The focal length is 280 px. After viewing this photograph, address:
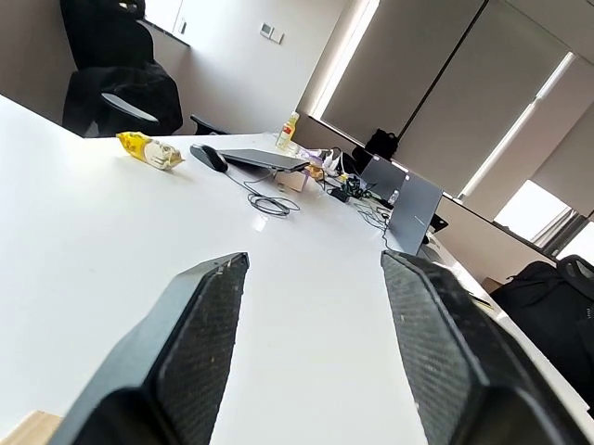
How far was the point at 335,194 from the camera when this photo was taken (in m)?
1.143

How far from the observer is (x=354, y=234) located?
83.4 cm

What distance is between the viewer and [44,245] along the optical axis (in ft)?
0.851

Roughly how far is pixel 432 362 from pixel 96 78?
149.4cm

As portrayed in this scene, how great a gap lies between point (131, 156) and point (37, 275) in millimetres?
347

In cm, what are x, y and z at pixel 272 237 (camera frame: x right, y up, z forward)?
(-6.5, 0.6, 52.6)

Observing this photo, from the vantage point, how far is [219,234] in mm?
437

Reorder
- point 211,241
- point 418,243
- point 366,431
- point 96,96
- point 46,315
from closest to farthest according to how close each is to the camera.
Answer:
point 46,315 → point 366,431 → point 211,241 → point 418,243 → point 96,96

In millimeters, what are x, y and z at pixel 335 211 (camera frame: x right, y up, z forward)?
(96, 99, 945)

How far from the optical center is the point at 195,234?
1.321 feet

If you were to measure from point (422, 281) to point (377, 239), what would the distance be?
34.05 inches

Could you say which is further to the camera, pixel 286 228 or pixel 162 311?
pixel 286 228

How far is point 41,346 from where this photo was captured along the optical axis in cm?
19.1

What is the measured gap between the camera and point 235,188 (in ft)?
2.124

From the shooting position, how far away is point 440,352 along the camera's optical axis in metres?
0.062

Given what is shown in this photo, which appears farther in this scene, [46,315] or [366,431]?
[366,431]

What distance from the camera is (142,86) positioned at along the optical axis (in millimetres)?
1239

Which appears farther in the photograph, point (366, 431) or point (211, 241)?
point (211, 241)

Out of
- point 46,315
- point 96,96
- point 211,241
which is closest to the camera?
point 46,315

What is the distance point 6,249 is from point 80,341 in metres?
0.114

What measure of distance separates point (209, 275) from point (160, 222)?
1.168ft

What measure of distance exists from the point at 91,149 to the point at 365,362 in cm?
52.6

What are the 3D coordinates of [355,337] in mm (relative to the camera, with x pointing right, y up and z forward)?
(67, -134, 388)
